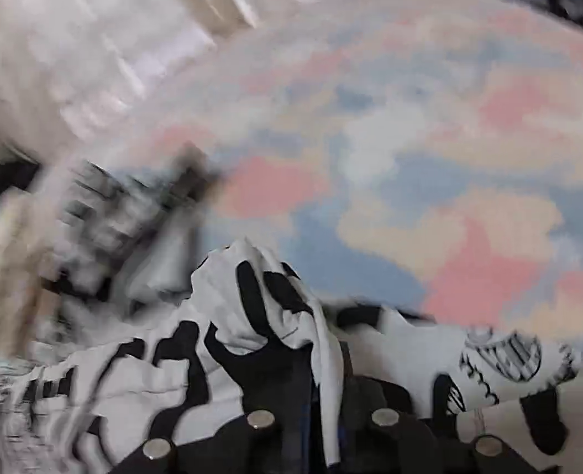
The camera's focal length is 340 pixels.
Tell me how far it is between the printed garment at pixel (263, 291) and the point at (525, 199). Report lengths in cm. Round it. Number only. 16
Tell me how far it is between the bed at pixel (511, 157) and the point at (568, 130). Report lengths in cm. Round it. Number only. 6
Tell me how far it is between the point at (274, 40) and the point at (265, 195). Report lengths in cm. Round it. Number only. 53
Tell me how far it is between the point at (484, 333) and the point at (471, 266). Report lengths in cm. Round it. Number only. 4
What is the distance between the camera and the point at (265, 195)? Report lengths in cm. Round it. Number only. 29
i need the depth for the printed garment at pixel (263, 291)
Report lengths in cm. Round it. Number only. 14
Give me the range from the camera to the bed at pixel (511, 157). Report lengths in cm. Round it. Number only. 19
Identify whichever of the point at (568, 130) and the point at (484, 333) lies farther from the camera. point at (568, 130)
